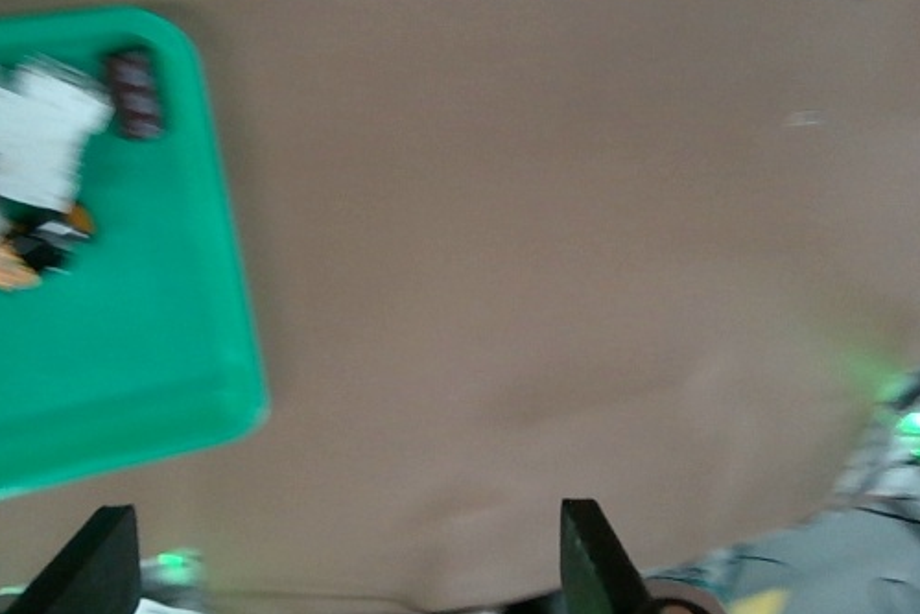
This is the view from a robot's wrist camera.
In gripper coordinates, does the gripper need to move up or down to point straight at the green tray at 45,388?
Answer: down
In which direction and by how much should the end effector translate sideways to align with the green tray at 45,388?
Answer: left: 24.8 centimeters
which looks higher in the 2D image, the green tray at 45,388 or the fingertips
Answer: the green tray at 45,388
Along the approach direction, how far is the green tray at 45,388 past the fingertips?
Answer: around 34.8 centimeters
